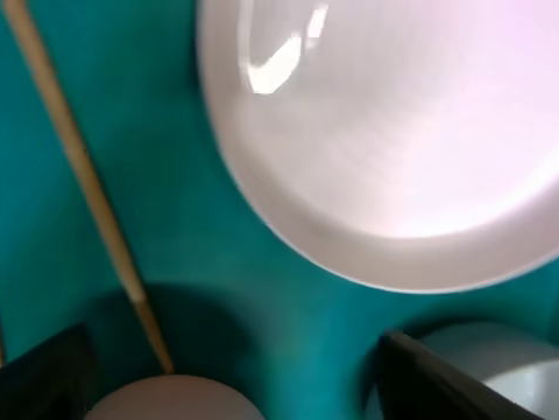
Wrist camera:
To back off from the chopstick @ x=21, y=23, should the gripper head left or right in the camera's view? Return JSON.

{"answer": "right"}

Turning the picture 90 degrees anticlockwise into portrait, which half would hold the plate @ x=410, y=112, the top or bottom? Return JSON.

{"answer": "top"}

